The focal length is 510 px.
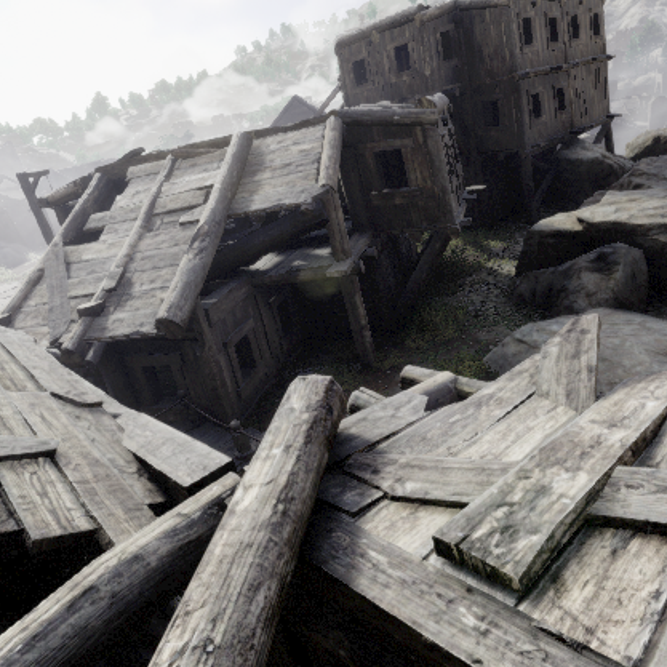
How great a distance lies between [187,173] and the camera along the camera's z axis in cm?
1320

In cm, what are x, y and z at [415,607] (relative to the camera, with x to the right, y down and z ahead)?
(39, 127, 236)

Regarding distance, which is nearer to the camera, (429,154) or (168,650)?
(168,650)

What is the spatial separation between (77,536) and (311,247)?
430 inches

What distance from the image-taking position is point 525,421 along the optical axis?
387 cm

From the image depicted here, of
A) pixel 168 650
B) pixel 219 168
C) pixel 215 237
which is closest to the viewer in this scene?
pixel 168 650

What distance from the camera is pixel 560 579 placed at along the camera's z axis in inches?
91.0

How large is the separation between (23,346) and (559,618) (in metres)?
6.06

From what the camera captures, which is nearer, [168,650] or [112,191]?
[168,650]

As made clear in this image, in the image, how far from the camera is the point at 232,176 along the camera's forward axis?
39.2ft

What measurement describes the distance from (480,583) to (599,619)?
51cm

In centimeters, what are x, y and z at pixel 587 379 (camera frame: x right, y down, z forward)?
(214, 38, 414)

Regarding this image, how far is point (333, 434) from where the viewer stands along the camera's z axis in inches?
138

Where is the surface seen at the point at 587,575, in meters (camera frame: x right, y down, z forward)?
(1.19, 1.13, 2.32)

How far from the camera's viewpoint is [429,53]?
19.1m

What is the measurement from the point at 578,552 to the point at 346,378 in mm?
9635

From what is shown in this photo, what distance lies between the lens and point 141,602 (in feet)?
9.69

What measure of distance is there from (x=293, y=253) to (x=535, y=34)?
49.3 feet

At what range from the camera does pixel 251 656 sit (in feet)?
6.77

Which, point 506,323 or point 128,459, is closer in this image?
point 128,459

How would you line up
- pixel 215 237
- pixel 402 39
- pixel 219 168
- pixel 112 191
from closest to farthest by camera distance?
pixel 215 237 → pixel 219 168 → pixel 112 191 → pixel 402 39

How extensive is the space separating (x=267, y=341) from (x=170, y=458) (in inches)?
348

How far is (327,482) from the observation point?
3.32 metres
